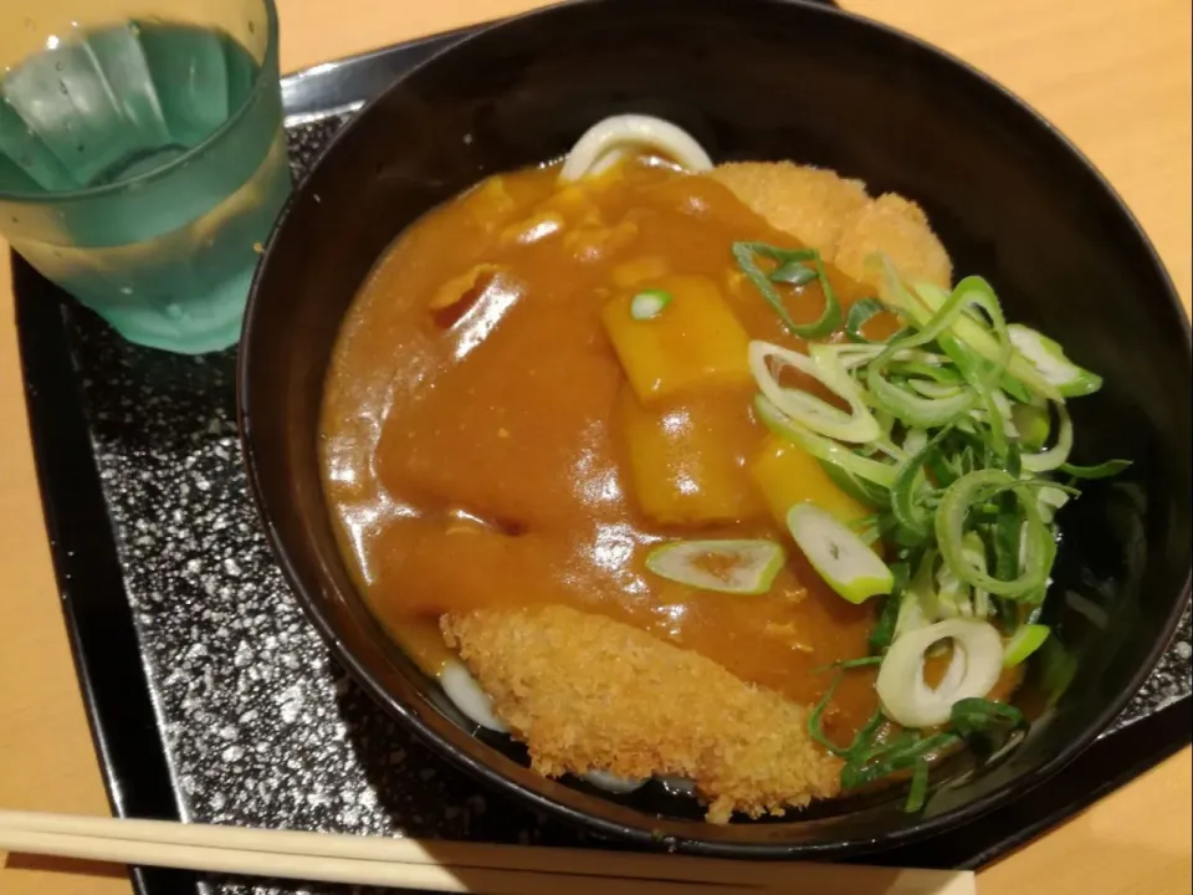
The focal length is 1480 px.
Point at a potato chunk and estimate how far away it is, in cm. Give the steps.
Location: (679, 341)
Opposite edges: (605, 331), (747, 347)
Size in the image = √((747 - 605)² + (347 - 331)²) = 143 px
Physical size ≈ 3.0 cm
Depth = focal length × physical size / size in the image = 1480 × 3.0 / 143 = 31.0 cm
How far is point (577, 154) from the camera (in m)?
0.365
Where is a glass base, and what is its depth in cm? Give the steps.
Location: (185, 321)
Opposite edges: (113, 328), (244, 311)
Size in the image = √((244 - 113)² + (328 - 311)²) = 132 px
Physical size ≈ 3.2 cm
Depth = focal length × physical size / size in the image = 1480 × 3.2 / 132 = 35.9 cm
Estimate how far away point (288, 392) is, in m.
0.320
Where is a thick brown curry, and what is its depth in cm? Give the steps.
Location: (564, 429)
Opposite edges: (395, 245), (843, 732)
Size in the image = √((843 - 395)² + (732 - 245)²) = 662 px
Physical size ≈ 14.3 cm
Depth = focal length × physical size / size in the image = 1480 × 14.3 / 662 = 32.0 cm
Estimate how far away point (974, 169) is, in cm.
35.0
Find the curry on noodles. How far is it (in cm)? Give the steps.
Location: (700, 470)
Opposite edges: (346, 327), (1048, 632)
Size in the image = √((1048 - 346)² + (632 - 327)²) = 765 px
Physical size ≈ 16.2 cm
Depth = focal length × physical size / size in the image = 1480 × 16.2 / 765 = 31.3 cm
